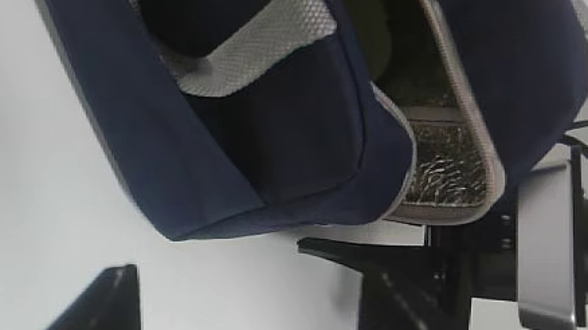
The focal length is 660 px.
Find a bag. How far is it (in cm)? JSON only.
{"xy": [240, 94], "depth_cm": 26.3}
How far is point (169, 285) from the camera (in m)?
0.381
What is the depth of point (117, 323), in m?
0.100
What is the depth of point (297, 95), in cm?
23.7
